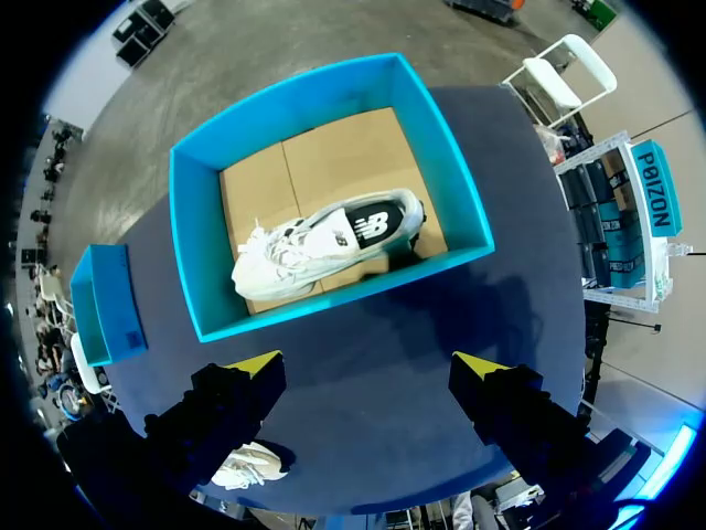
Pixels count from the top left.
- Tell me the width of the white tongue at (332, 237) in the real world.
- roughly 1.7 inches
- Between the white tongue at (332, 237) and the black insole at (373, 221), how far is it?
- roughly 3.0 inches
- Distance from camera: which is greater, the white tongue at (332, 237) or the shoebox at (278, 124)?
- the shoebox
